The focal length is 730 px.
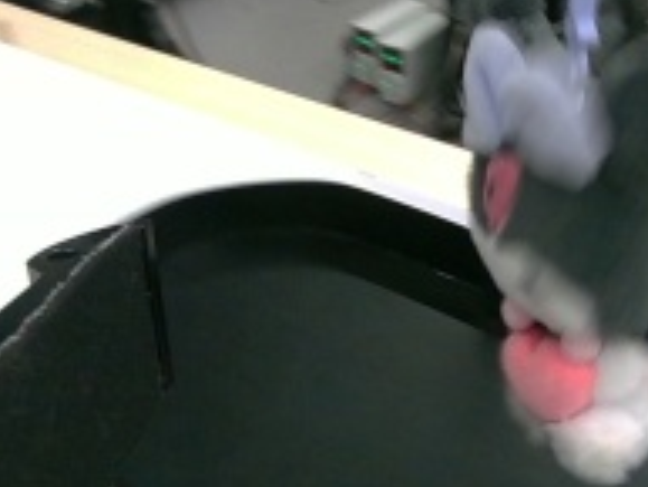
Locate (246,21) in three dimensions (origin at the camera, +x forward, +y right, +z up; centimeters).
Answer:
(222.6, -22.4, 66.7)

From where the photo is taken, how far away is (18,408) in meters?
0.07

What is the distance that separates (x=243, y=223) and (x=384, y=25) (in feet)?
4.86

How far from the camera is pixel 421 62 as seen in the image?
167.6cm

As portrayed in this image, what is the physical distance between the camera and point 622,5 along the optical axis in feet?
4.92

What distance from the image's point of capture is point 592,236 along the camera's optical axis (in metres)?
0.14

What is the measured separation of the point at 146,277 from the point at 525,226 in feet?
0.29

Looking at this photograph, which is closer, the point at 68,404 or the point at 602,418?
the point at 68,404

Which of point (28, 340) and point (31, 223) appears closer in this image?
point (28, 340)

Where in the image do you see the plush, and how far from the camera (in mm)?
[602,270], 147 mm

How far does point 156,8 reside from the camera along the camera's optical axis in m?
1.44

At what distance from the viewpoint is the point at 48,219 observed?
1.249ft

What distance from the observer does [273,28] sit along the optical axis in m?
2.17

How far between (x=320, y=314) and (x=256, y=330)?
26mm

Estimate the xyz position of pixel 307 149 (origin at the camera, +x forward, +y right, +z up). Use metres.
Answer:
(0.444, -0.009, 0.057)

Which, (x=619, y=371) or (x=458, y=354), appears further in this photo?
(x=458, y=354)

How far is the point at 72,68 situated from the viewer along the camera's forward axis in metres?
0.56

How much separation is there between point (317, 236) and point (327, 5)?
2068 mm
